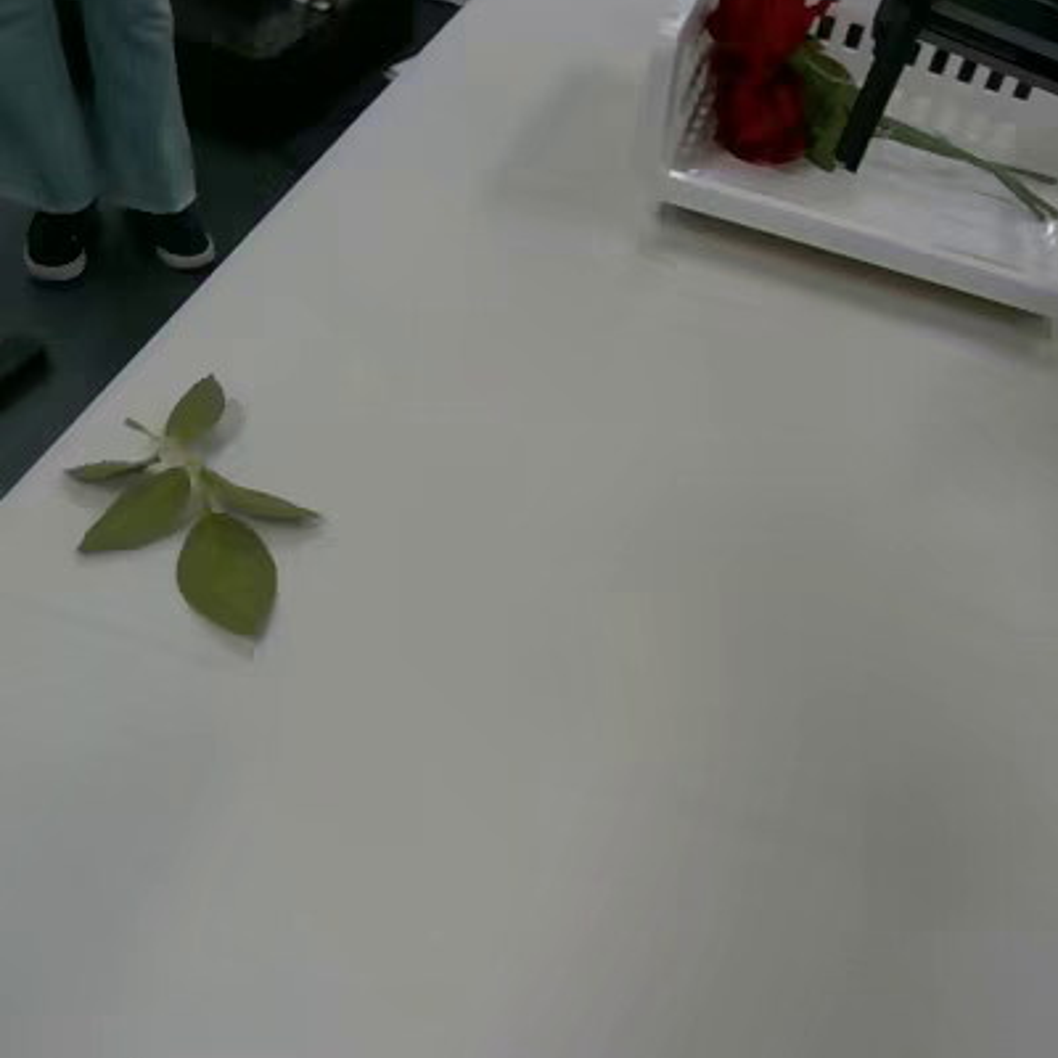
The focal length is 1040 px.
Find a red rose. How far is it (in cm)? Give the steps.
Pixel: (773, 120)
Endpoints: (718, 116), (802, 116)
Size in pixels = 802 − 718 = 84 px
Real size ≈ 6.6 cm
Depth = focal length × real size / size in pixels = 1040 × 6.6 / 84 = 81.7 cm
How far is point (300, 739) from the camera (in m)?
0.441
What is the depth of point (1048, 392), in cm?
70.7
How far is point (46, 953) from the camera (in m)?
0.369
